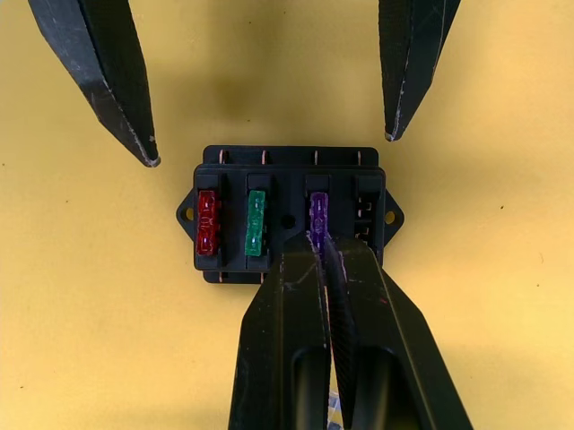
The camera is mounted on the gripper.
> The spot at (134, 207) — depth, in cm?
It's roughly 14.0 centimetres from the lens.
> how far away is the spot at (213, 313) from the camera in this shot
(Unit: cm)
The spot at (213, 313) sits about 14.1 centimetres away.
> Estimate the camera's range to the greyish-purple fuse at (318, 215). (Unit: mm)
It's 113 millimetres away.
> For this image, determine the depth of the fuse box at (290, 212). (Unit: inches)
I'd estimate 4.9 inches.
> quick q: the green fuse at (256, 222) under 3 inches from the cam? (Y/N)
N.
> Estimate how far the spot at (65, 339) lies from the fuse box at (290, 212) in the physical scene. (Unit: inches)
~4.3 inches
